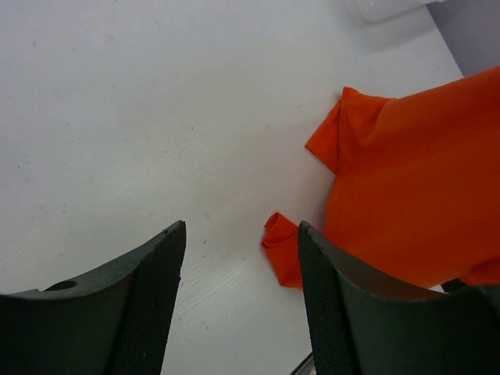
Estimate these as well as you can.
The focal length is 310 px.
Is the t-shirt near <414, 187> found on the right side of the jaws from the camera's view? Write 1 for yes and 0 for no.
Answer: 1
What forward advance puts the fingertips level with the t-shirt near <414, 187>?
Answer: 14.0 centimeters
